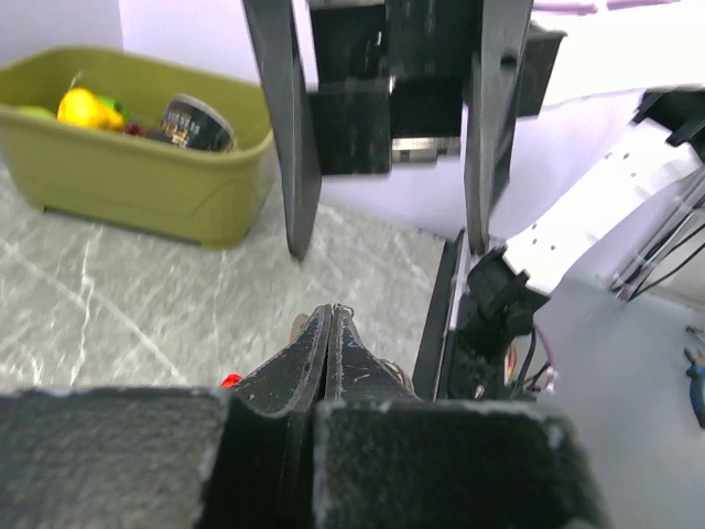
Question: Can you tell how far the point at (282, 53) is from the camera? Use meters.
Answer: 0.183 meters

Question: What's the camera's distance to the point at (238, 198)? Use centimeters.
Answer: 58.4 centimeters

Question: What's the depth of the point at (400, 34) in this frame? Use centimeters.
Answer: 19.6 centimeters

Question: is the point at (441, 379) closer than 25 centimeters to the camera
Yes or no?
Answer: no

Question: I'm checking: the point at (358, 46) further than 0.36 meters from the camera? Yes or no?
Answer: no

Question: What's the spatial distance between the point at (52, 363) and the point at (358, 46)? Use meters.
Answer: 0.457 meters

